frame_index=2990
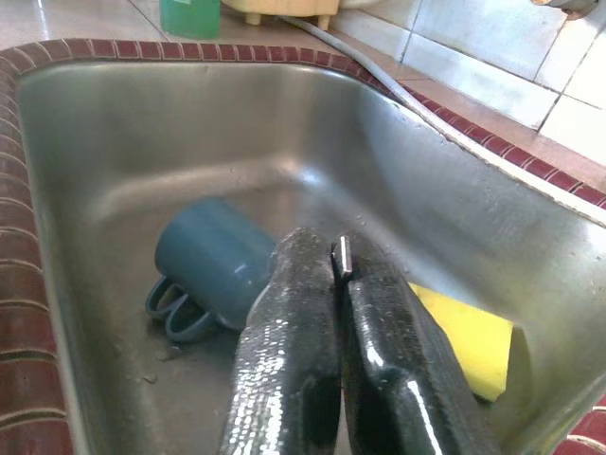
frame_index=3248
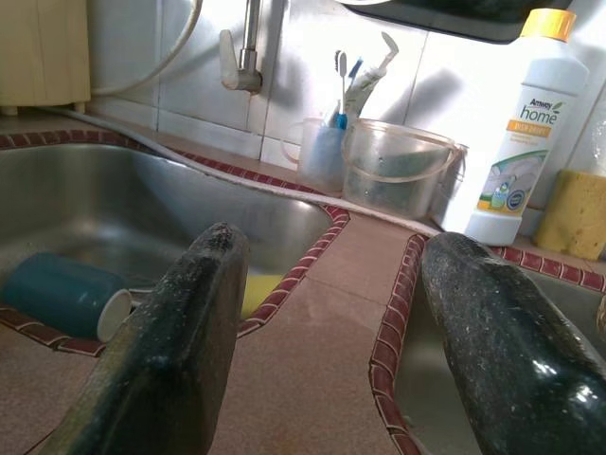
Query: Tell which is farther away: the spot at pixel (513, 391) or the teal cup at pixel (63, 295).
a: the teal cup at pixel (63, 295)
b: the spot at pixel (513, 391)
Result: a
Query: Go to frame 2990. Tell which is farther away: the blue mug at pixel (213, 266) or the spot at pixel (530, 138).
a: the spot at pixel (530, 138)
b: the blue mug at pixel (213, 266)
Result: a
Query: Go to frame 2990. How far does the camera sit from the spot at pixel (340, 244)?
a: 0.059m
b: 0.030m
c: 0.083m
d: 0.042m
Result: c
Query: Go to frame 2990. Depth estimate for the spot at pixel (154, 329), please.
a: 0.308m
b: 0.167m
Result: a
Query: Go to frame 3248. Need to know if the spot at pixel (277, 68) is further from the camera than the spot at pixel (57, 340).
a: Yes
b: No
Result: a
